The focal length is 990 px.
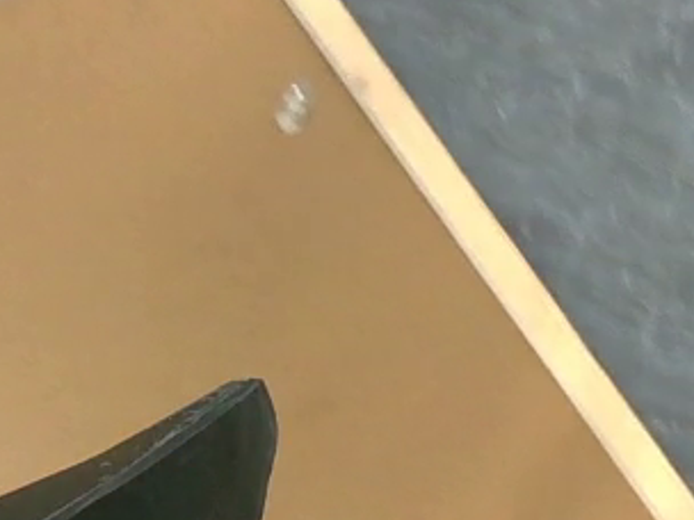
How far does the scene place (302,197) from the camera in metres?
0.386

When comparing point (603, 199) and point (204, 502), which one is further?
point (603, 199)

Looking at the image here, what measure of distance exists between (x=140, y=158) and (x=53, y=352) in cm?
7.6

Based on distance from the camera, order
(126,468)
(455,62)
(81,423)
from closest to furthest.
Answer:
(126,468) → (81,423) → (455,62)

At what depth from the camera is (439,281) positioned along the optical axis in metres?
0.381

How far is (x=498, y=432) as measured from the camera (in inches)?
14.45

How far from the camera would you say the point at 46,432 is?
353 millimetres

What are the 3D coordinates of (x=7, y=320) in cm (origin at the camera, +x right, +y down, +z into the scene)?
(-11.0, 2.1, 36.2)

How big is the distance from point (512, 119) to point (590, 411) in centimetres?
12.7

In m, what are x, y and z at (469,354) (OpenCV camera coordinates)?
(0.047, 0.036, 0.374)

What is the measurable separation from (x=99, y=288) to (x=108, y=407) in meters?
0.042

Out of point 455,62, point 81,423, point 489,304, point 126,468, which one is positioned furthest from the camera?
point 455,62

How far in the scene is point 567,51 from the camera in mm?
420

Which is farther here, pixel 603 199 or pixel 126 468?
pixel 603 199

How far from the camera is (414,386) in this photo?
37.0 centimetres

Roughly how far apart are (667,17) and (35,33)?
25.8 centimetres

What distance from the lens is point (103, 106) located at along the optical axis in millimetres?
389

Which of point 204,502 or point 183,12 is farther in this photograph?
point 183,12

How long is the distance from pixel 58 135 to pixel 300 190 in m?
0.086

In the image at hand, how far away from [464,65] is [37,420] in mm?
211

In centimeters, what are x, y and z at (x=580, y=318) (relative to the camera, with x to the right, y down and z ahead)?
(9.5, 2.3, 38.9)

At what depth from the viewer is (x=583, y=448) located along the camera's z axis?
0.366m

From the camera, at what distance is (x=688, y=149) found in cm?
41.3
